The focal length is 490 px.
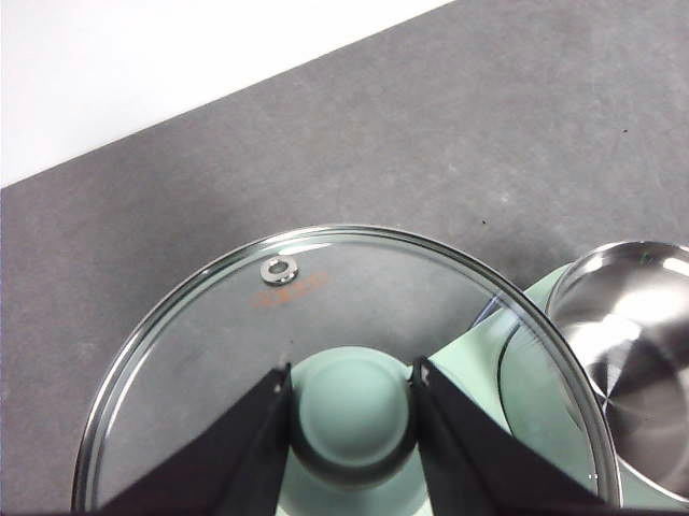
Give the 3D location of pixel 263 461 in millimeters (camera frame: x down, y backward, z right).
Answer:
(38, -92, -17)

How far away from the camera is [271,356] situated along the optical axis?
0.174 metres

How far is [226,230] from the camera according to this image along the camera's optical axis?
462 mm

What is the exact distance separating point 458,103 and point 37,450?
1.702ft

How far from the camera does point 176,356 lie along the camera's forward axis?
0.518ft

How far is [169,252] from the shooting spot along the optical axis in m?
0.446

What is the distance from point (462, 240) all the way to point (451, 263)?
0.305 metres

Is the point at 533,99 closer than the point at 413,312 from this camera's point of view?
No

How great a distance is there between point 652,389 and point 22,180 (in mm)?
577

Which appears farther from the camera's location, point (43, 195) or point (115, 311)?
point (43, 195)

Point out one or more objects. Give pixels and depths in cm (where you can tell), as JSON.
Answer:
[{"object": "small steamer", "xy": [635, 356], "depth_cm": 36.4}, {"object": "clear glass lid", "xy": [214, 356]}]

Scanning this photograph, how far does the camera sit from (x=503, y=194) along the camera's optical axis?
0.504m

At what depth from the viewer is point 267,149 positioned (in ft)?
1.685

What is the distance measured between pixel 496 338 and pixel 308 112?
324 mm

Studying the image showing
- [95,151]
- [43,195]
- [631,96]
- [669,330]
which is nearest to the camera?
[669,330]

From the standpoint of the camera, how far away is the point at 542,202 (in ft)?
1.645

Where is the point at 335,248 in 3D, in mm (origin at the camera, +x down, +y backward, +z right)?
(-4, -185, -7)

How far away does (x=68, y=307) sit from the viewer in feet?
1.356
